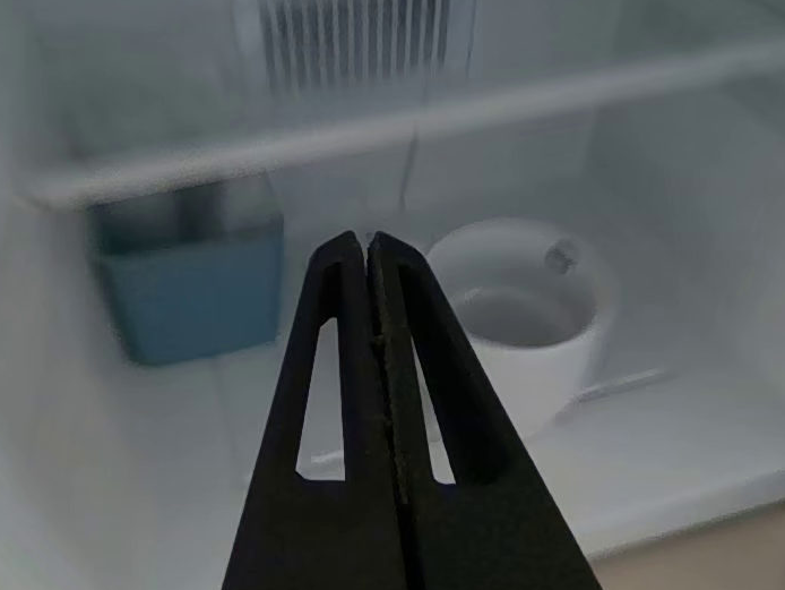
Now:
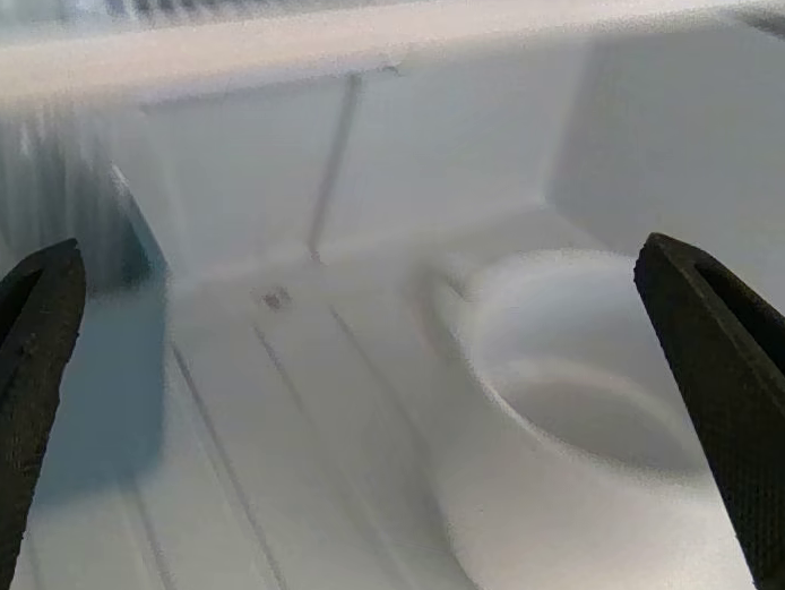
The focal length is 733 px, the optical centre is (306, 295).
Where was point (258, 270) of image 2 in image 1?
[360, 217]
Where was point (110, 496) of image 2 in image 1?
[258, 347]
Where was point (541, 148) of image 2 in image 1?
[573, 134]
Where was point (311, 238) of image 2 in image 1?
[397, 196]
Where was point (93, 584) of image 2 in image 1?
[246, 390]
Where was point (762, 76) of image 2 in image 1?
[697, 98]
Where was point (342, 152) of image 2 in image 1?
[417, 139]
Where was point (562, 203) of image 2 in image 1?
[590, 174]
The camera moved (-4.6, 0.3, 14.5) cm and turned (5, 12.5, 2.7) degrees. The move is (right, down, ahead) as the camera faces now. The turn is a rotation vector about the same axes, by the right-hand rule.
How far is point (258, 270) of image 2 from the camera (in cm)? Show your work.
Same point in image 1: (360, 217)
Lens distortion: small
Without the rotation = (360, 217) rotated by (-5, -12.5, -2.7) degrees = (197, 282)
Shift in x = 197 - 258 = -61 px
Pixels from centre = 197 - 306 = -109 px
Depth = (focal length * move right - pixels from centre * move ahead) / shift = (733 * (-4.6) - (-109) * 14.5) / (-61) = (-3371.8 - (-1580.5)) / (-61) = -1791.3 / (-61) = 29.4 cm
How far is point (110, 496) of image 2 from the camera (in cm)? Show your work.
Same point in image 1: (258, 347)
Lens distortion: small
Without the rotation = (258, 347) rotated by (-5, -12.5, -2.7) degrees = (95, 422)
Shift in y = 422 - 496 = -74 px
Pixels from centre = 422 - 295 = 127 px
Depth = (focal length * move down - pixels from centre * move ahead) / shift = (733 * 0.3 - 127 * 14.5) / (-74) = (219.9 - 1841.5) / (-74) = -1621.6 / (-74) = 21.9 cm
